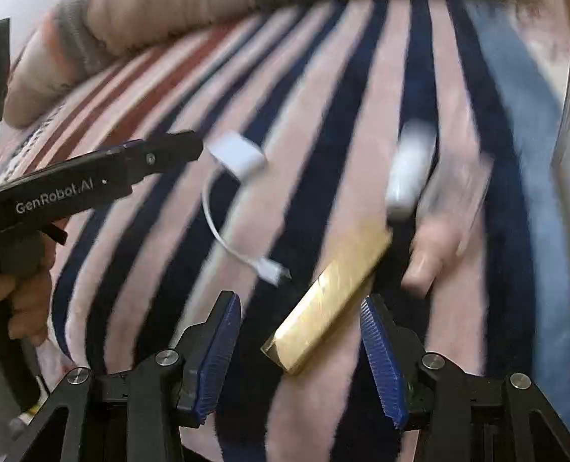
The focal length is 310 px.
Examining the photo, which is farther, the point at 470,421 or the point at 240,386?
the point at 240,386

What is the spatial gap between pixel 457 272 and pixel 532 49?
0.319m

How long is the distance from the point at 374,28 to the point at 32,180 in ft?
1.353

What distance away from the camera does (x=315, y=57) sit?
0.319 m

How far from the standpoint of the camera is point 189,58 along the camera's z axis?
1.487 ft

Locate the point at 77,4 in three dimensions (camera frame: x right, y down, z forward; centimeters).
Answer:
(-51.6, -54.5, 47.2)

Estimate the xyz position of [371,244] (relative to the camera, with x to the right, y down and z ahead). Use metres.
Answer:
(0.044, 0.007, 0.153)

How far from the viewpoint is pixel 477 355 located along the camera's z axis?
0.119 metres

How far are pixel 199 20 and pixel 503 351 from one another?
0.709m

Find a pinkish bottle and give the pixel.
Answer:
[439, 231]

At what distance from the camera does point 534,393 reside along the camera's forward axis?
0.174ft

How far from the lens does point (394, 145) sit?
0.678 feet

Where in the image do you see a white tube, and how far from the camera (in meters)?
[407,176], 0.170 meters

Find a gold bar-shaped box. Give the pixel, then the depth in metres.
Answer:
(329,289), 0.146 metres

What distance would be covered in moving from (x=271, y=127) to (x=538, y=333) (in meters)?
0.247

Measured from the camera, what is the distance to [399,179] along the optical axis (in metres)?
0.170

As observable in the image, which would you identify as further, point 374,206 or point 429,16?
point 429,16

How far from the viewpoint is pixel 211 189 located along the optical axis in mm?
234

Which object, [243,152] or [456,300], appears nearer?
[456,300]

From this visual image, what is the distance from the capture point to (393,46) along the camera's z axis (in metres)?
0.294
